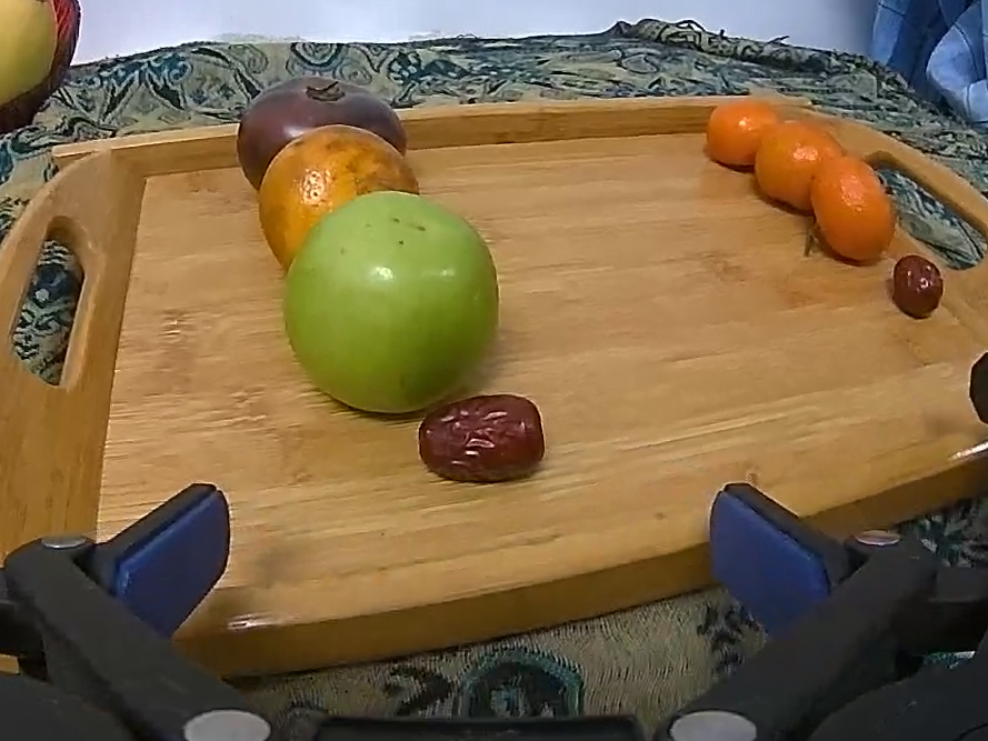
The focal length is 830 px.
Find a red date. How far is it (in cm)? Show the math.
Pixel: (469, 441)
Edge pixels: (418, 438), (544, 438)
Apparent span = 544 − 418 = 126 px
Actual span ≈ 3.2 cm
Distance from the camera = focal length × actual span / apparent span = 830 × 3.2 / 126 = 21.1 cm
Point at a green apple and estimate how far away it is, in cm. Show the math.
Pixel: (389, 306)
Edge pixels: (335, 398), (446, 209)
Apparent span = √((446 − 335)² + (398 − 209)²) = 219 px
Actual span ≈ 5.8 cm
Distance from the camera = focal length × actual span / apparent span = 830 × 5.8 / 219 = 22.0 cm
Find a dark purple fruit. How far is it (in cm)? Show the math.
Pixel: (302, 104)
Edge pixels: (236, 142), (389, 105)
Apparent span = √((389 − 236)² + (142 − 105)²) = 157 px
Actual span ≈ 6.2 cm
Distance from the camera = focal length × actual span / apparent span = 830 × 6.2 / 157 = 32.8 cm
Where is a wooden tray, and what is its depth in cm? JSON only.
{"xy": [686, 350], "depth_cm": 26.2}
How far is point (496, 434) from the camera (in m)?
0.205
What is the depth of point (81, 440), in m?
0.207
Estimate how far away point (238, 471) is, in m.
0.211
